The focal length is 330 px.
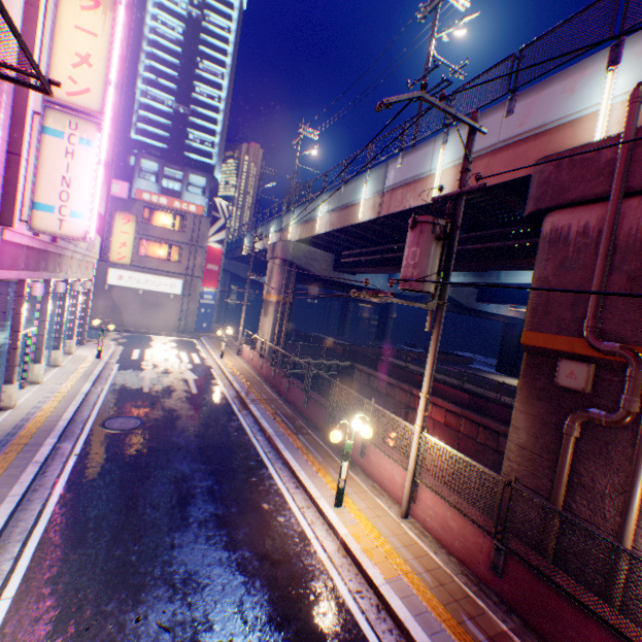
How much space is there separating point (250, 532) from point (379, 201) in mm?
13565

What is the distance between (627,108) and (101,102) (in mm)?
12641

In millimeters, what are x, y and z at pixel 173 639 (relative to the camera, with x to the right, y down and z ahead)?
(-2140, 4624, 4829)

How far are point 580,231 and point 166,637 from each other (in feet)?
34.0

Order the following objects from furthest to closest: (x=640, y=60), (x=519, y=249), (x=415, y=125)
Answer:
(x=415, y=125) → (x=519, y=249) → (x=640, y=60)

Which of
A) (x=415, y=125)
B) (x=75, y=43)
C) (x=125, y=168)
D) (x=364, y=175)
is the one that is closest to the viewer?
(x=75, y=43)

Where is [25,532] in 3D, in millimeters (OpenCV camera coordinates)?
(-5586, 3986, 6280)

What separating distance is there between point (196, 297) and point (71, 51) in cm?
2545

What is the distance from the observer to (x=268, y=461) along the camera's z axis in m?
10.5

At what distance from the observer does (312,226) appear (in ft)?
71.5

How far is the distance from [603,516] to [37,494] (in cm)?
1159

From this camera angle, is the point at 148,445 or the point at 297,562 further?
the point at 148,445

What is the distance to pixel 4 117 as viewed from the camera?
25.3 feet

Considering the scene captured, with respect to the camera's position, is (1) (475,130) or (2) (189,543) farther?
(1) (475,130)

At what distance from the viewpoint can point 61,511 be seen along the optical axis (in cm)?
696

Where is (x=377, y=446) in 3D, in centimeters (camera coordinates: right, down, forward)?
(164, 363, 956)

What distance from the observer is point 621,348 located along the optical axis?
5948mm

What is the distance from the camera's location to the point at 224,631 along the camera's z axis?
16.6 ft

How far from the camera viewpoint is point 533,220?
8179 mm

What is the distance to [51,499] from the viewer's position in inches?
286

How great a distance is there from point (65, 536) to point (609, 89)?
14827 millimetres

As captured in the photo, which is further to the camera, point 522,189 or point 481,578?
point 522,189

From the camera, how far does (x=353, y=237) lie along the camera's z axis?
20.4 m
